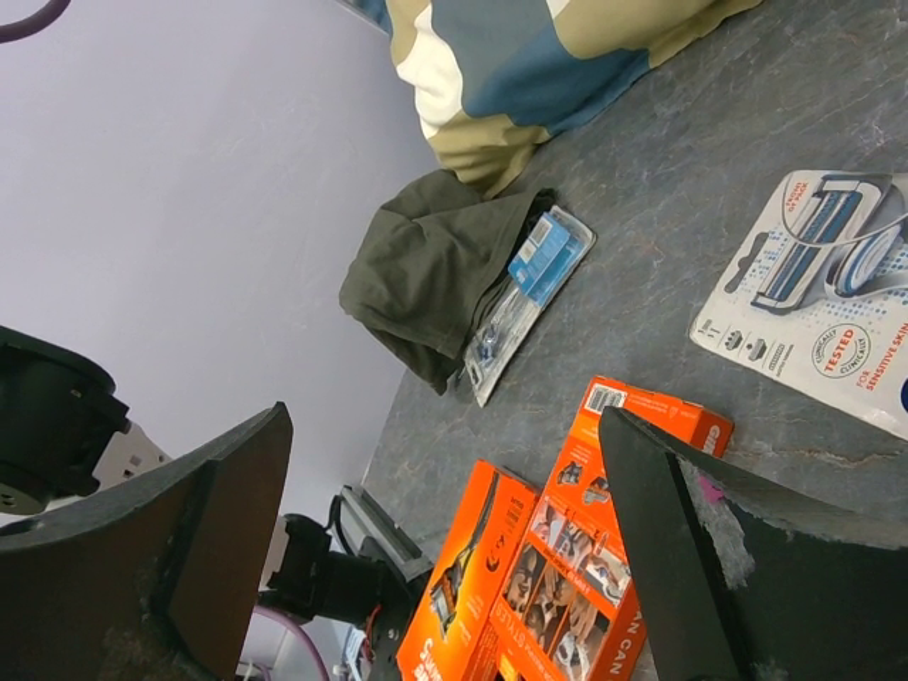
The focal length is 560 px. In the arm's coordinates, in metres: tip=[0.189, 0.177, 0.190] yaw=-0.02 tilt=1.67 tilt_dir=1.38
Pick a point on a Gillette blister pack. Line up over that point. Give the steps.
Gillette blister pack: pixel (805, 308)
Going straight down, the gripper lands at: (856, 588)
Offset right in the image ~ 0.055 m, after correcting for the viewing angle (in raw pixels, the point is left of the landing spot)
Offset up in the image ~ 0.099 m
Image right, in the arm's axes = (cos(yaw), sin(yaw)) = (cos(-0.02), sin(-0.02)) = (1.000, -0.020)
Image up, in the arm's axes = (-sin(yaw), cos(yaw)) = (0.020, 1.000)
Move = offset right * image right + offset up * image up = 0.055 * (1.000, -0.020) + 0.099 * (0.020, 1.000) = (0.057, 0.098) m
New position = tip + move = (0.189, 0.177) + (0.057, 0.098) = (0.246, 0.275) m
Distance to move = sqrt(0.057**2 + 0.098**2) = 0.113 m
Already lined up (within 0.02 m)? 0.113 >= 0.02, so no
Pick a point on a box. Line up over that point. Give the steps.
Box: pixel (565, 613)
Going straight down, the gripper lands at: (856, 588)
Offset right in the image ~ -0.133 m
Offset up in the image ~ 0.039 m, after correcting for the viewing angle (in raw pixels, the point is below the landing spot)
Image right, in the arm's axes = (cos(yaw), sin(yaw)) = (cos(-0.02), sin(-0.02)) = (1.000, -0.020)
Image up, in the arm's axes = (-sin(yaw), cos(yaw)) = (0.020, 1.000)
Move = offset right * image right + offset up * image up = -0.133 * (1.000, -0.020) + 0.039 * (0.020, 1.000) = (-0.132, 0.042) m
New position = tip + move = (0.189, 0.177) + (-0.132, 0.042) = (0.057, 0.219) m
Distance to move = sqrt((-0.132)**2 + 0.042**2) = 0.139 m
Already lined up (within 0.02 m)? 0.139 >= 0.02, so no
